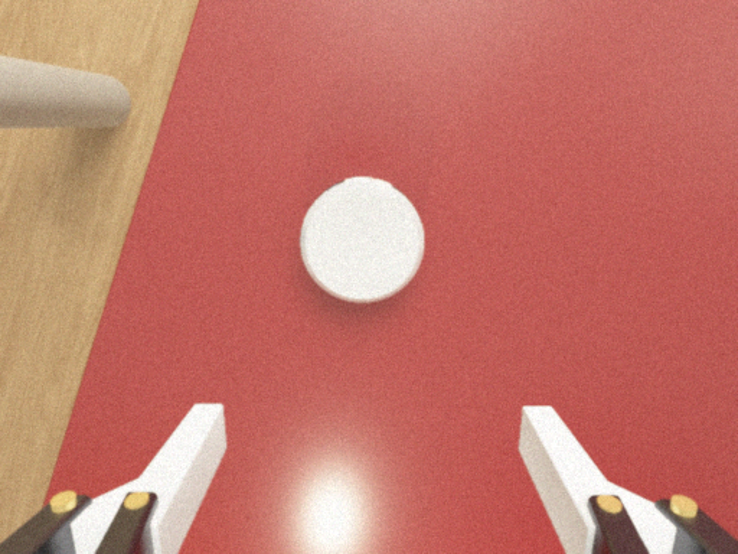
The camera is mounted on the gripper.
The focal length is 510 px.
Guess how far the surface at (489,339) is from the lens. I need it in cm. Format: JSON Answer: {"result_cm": 40.6}
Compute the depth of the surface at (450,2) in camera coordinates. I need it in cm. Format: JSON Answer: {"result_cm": 33.5}
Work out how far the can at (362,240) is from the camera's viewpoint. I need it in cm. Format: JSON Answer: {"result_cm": 34.5}
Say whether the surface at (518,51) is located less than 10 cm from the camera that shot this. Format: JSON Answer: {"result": false}
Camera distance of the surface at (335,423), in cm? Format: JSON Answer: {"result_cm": 42.6}
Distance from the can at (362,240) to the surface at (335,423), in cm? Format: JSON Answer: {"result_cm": 17.0}
